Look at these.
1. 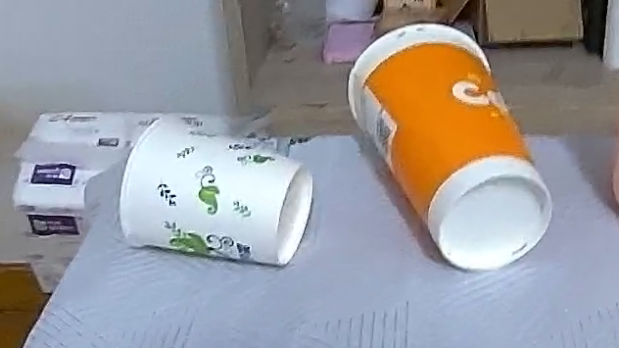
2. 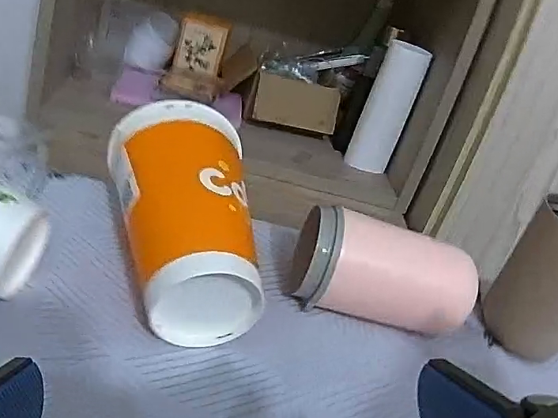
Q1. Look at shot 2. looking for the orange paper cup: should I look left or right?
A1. left

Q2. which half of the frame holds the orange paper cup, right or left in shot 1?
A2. right

